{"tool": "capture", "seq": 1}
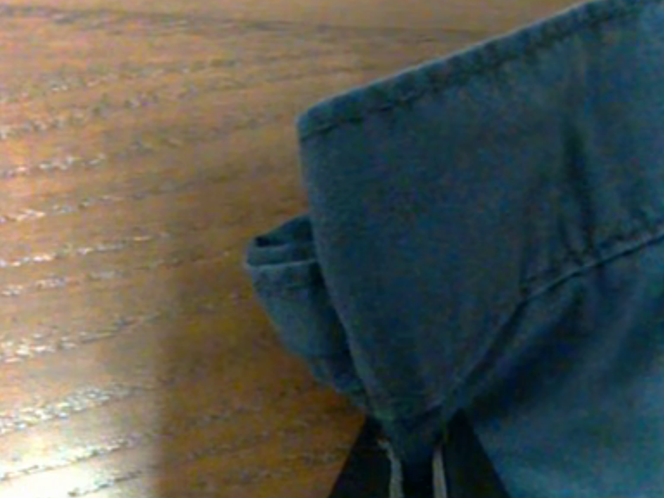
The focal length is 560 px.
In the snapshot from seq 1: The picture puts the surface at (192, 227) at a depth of 10.0 centimeters.
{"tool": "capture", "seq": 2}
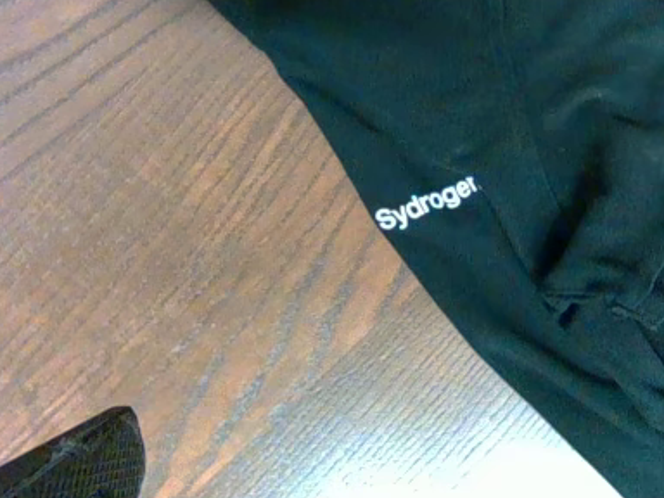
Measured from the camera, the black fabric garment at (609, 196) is 27.1 centimeters away.
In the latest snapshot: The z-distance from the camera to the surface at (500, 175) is 29.0 centimeters.
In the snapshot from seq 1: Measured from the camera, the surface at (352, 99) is 10.1 centimeters away.
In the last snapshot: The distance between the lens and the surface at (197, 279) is 32.3 centimeters.
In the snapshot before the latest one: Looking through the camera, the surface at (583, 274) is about 10.7 centimeters away.
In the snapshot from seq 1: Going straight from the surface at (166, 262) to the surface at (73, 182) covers 2.0 centimeters.
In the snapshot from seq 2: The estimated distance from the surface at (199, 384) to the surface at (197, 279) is 5.8 centimeters.
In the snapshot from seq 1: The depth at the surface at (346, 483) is 7.1 centimeters.
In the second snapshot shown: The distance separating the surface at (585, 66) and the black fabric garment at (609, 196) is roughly 7.0 centimeters.
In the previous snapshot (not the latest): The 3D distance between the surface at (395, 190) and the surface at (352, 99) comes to 1.8 centimeters.
